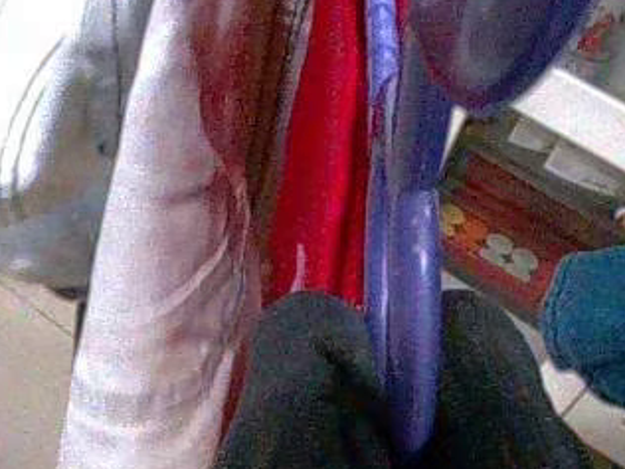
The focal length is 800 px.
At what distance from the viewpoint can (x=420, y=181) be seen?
0.075 m

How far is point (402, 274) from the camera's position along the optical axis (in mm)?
76

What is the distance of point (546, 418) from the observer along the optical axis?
0.222 ft

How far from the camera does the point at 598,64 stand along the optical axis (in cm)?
85.3

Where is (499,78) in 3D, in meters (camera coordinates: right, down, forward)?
(0.015, -0.012, 0.064)

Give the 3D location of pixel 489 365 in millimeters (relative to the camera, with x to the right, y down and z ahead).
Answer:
(16, 12, 72)

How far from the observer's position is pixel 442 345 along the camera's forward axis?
0.073 meters

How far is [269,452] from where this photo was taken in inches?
2.54

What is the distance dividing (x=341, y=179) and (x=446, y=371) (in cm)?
8.3

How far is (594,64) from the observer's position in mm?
852

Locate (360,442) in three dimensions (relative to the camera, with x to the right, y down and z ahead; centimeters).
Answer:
(0.4, 1.7, 6.6)

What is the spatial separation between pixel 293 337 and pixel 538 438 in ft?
0.078

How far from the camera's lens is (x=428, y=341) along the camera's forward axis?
72 millimetres

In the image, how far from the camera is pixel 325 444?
0.211 ft
